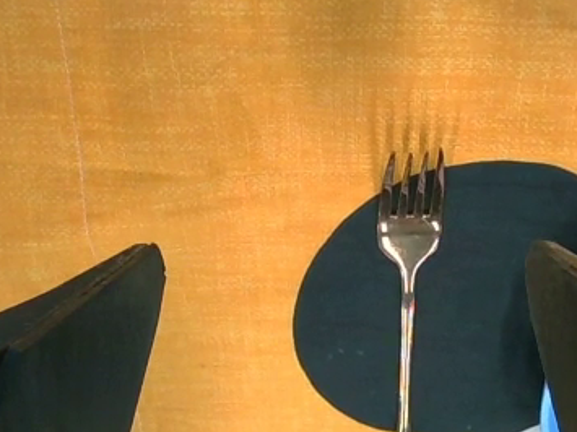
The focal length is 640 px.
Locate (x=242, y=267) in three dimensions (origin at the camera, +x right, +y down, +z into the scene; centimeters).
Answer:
(-1.7, 2.0, 25.1)

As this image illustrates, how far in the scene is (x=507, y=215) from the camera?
22.9 cm

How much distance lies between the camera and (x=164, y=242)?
0.246 metres

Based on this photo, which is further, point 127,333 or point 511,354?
point 511,354

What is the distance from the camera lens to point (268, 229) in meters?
0.241

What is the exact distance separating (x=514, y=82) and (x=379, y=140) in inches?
1.92

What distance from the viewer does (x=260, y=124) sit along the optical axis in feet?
0.712

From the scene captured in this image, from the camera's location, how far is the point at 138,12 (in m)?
0.199

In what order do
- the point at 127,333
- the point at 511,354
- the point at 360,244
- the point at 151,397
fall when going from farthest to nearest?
the point at 151,397 > the point at 511,354 > the point at 360,244 > the point at 127,333

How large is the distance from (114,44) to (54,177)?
2.30 inches

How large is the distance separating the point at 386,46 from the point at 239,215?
8.3cm

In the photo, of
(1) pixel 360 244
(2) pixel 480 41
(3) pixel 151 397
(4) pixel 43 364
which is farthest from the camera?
(3) pixel 151 397

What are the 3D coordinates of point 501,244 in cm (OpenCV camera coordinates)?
(8.1, 1.1, 23.6)

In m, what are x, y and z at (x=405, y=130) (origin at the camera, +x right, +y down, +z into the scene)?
(0.040, -0.029, 0.214)

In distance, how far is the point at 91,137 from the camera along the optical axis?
22.5 cm

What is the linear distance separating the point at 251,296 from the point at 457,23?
0.133 m

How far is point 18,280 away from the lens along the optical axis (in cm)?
26.3

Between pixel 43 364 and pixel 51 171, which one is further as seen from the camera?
pixel 51 171

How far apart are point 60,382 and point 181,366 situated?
0.185m

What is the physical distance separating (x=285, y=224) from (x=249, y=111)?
0.047 metres

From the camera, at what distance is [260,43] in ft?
0.660

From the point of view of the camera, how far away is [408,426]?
0.965 ft

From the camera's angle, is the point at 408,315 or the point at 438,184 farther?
the point at 408,315
